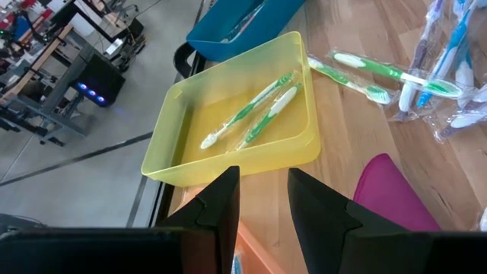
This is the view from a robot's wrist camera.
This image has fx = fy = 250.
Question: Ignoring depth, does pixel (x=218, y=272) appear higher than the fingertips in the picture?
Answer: no

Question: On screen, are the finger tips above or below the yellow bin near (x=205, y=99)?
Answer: below

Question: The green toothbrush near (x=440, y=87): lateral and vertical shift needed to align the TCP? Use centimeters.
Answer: 17.9 centimeters right, 2.1 centimeters up

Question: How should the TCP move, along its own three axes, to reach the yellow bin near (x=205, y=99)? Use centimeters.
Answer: 8.6 centimeters left, 3.3 centimeters down, 37.0 centimeters forward

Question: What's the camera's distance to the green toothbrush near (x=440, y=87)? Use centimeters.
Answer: about 23.6 centimeters

